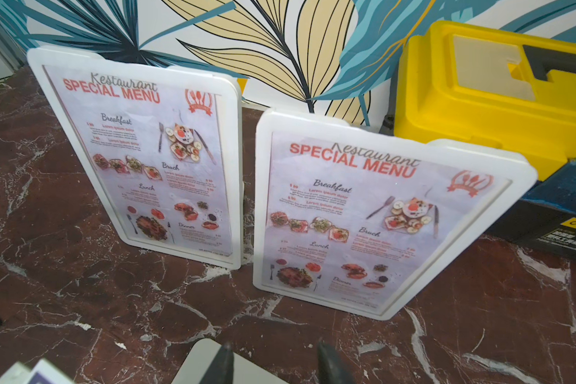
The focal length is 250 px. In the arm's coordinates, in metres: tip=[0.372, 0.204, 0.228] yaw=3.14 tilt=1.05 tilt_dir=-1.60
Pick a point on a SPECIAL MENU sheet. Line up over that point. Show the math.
SPECIAL MENU sheet: at (151, 161)
Going straight down, the gripper lands at: (268, 379)
Offset right in the image ≈ -0.115 m
Offset up in the image ≈ 0.159 m
Image right, in the arm's axes = (cos(yaw), sin(yaw)) = (cos(3.14), sin(3.14)) = (-1.000, 0.002)
Image up, in the arm's axes = (-sin(yaw), cos(yaw)) = (-0.002, -1.000)
Move = offset right · image right + offset up · image up = -0.115 · (-1.000, 0.002) + 0.159 · (-0.002, -1.000) = (0.115, -0.159) m
Target = tip + move = (0.372, 0.204) + (0.115, -0.159) = (0.487, 0.045) m
Distance to move = √(0.115² + (-0.159)²) = 0.196 m
Already lined up (within 0.02 m)? 0.196 ≥ 0.02, so no
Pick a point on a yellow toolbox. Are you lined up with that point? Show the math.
Yellow toolbox: at (493, 99)
Going straight down, the gripper lands at: (268, 379)
Offset right in the image ≈ 0.201 m
Offset up in the image ≈ 0.198 m
Image right, in the arm's axes = (cos(yaw), sin(yaw)) = (cos(3.14), sin(3.14)) = (-1.000, 0.002)
Image up, in the arm's axes = (-sin(yaw), cos(yaw)) = (-0.002, -1.000)
Move = offset right · image right + offset up · image up = 0.201 · (-1.000, 0.002) + 0.198 · (-0.002, -1.000) = (-0.201, -0.198) m
Target = tip + move = (0.372, 0.204) + (-0.201, -0.198) = (0.171, 0.006) m
Distance to move = √((-0.201)² + (-0.198)²) = 0.282 m
Lined up (within 0.02 m)? 0.282 ≥ 0.02, so no
